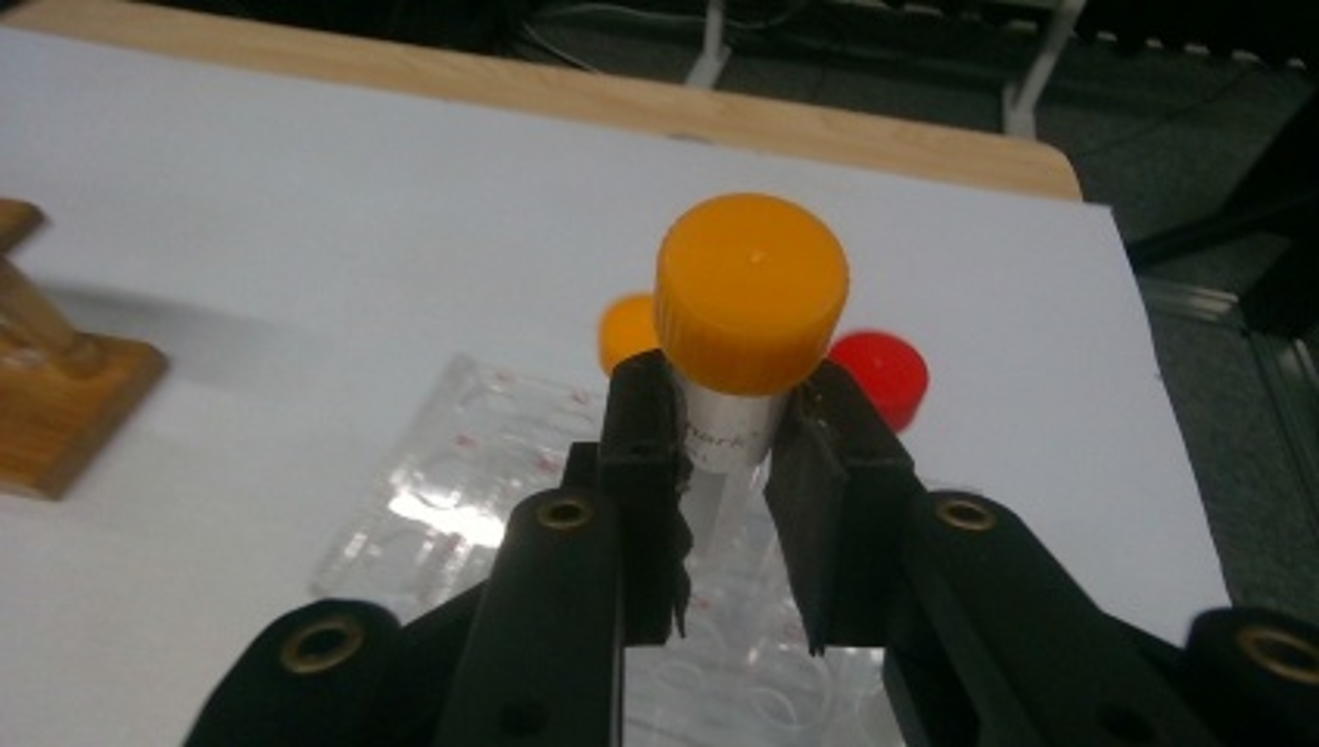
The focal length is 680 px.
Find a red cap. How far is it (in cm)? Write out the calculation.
Location: (875, 356)
Edges: (855, 333), (917, 404)
Size in pixels = √((917 − 855)² + (404 − 333)²) = 94 px
Actual size ≈ 1.9 cm
Depth = focal length × actual size ÷ size in pixels = 680 × 1.9 ÷ 94 = 13.7 cm
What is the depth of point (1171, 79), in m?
1.725
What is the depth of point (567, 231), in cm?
35.1
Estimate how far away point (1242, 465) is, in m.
1.005
